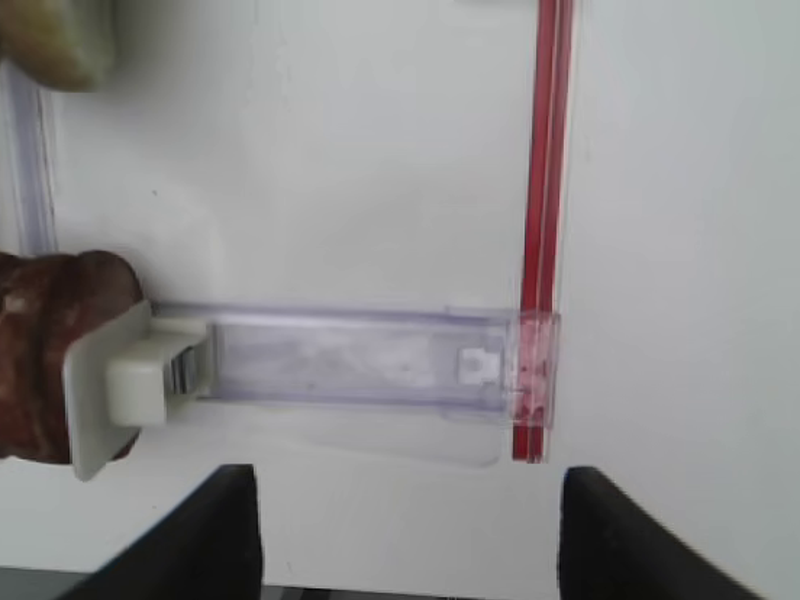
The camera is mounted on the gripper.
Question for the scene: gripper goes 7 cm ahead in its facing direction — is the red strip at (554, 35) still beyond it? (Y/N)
Y

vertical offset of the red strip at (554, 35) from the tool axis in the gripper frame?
7.7 cm up

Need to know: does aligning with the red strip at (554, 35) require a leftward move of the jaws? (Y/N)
N

